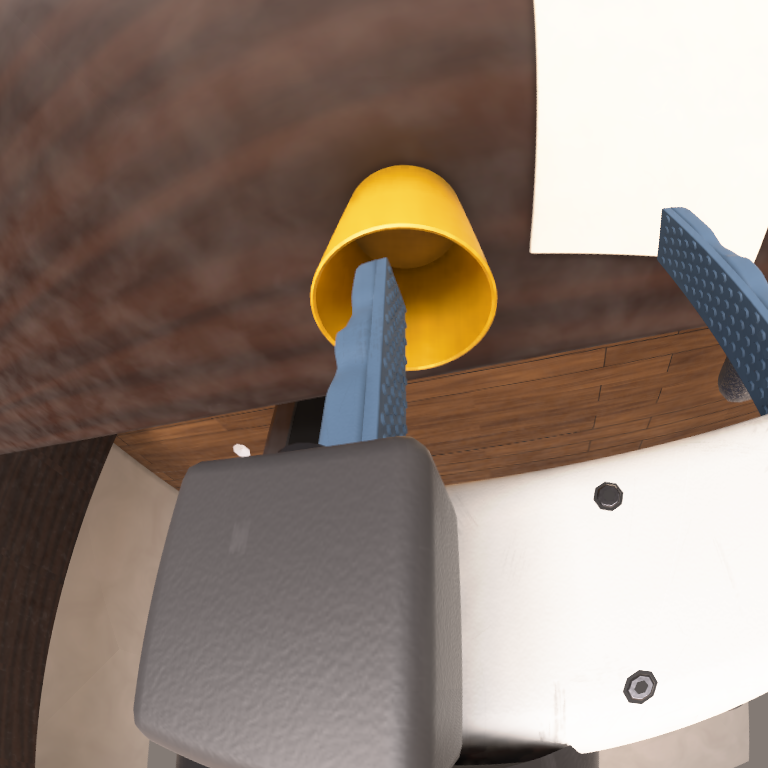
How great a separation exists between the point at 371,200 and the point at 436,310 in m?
0.064

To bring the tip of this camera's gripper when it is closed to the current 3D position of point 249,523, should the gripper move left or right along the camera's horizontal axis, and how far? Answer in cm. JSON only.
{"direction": "left", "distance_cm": 1.9}

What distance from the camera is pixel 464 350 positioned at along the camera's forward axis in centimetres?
15.9

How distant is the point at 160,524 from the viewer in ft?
7.397

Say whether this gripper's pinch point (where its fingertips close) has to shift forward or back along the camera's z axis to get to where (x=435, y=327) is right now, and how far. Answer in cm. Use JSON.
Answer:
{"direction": "forward", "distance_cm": 4.6}

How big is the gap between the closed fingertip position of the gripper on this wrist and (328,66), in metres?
0.112

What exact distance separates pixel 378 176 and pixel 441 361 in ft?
0.299

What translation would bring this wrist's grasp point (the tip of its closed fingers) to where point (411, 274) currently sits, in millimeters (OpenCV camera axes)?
(10, -24, 75)

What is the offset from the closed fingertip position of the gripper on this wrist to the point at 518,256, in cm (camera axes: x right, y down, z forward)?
(7.3, -3.8, 7.7)

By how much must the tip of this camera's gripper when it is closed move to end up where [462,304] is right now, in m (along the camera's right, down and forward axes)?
(0.030, 0.000, 0.039)

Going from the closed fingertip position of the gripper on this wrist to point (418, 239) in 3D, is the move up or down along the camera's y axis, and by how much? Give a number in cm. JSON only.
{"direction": "up", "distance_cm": 4.1}

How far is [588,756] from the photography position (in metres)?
0.029

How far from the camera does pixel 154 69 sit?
0.413ft

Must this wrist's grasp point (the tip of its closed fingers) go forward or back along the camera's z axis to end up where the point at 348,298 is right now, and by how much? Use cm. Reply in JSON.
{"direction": "forward", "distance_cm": 4.5}

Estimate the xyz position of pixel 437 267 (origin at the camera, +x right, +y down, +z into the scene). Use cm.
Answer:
(2.8, -6.2, 20.1)

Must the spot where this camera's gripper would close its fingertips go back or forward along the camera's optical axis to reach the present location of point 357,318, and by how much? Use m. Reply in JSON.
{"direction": "back", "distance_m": 0.025}

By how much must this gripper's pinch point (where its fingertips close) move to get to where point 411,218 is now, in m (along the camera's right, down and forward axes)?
(0.004, -0.019, -0.012)

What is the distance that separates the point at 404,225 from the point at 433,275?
8.5 cm

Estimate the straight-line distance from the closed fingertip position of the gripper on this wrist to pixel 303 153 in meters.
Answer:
0.099

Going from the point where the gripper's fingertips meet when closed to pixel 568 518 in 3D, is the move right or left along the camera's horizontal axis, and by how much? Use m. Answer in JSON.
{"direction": "right", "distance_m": 0.019}
